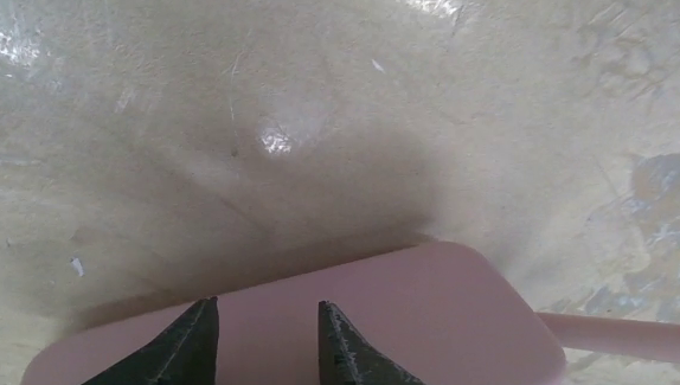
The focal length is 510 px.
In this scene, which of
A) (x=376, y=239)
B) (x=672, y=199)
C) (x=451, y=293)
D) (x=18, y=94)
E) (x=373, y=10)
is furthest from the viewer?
(x=672, y=199)

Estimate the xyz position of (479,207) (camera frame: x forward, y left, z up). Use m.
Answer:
(0.215, -0.057, -0.007)

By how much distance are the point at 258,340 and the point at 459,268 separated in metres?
0.081

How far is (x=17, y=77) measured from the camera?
13.7 cm

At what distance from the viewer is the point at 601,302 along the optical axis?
0.276m

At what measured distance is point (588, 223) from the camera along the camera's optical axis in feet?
0.789

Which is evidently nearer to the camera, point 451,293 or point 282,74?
point 282,74

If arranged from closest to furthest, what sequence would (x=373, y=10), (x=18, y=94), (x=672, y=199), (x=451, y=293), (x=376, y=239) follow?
(x=18, y=94)
(x=373, y=10)
(x=451, y=293)
(x=376, y=239)
(x=672, y=199)

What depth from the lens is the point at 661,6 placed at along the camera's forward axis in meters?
0.193

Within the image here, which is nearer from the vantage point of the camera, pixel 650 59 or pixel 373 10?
pixel 373 10

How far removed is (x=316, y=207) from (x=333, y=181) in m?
0.012

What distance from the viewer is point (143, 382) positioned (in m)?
0.081

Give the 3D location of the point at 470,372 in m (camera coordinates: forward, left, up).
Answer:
(0.155, -0.039, -0.055)

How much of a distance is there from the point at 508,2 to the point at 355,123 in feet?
0.203

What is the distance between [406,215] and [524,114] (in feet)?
0.187

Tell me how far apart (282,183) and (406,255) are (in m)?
0.058

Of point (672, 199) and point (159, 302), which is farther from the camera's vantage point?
point (672, 199)

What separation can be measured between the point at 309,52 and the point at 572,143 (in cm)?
11.7

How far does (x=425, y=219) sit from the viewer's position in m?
0.210

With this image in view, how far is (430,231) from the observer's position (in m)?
0.213

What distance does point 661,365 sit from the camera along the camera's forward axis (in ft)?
1.089

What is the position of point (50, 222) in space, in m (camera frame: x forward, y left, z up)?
(0.160, 0.096, -0.010)

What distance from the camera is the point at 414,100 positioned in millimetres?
180
